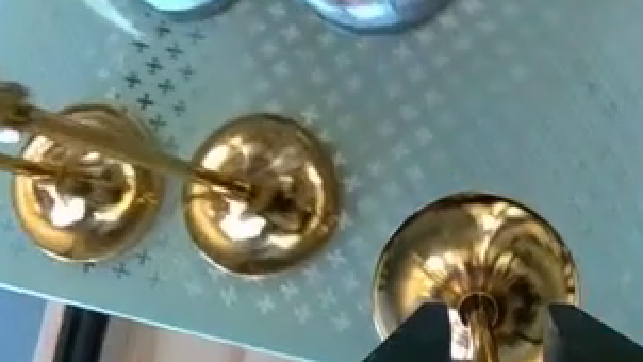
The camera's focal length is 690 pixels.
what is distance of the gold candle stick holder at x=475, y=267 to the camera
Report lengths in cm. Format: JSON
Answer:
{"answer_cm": 13.9}
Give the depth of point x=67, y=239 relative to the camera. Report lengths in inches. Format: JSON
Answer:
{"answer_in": 11.8}
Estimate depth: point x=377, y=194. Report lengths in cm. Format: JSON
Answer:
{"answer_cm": 27.6}
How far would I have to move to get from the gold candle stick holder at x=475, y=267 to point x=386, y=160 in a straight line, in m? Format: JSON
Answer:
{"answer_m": 0.141}
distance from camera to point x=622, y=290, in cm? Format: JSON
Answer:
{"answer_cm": 24.5}
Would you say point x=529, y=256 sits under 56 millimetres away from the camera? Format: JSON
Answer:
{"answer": false}
